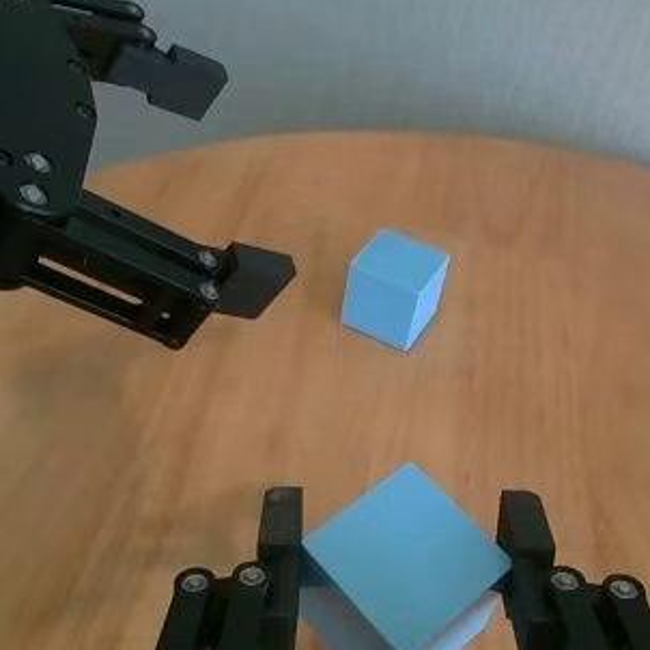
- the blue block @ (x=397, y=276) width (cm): 3.8
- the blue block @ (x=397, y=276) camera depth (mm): 321
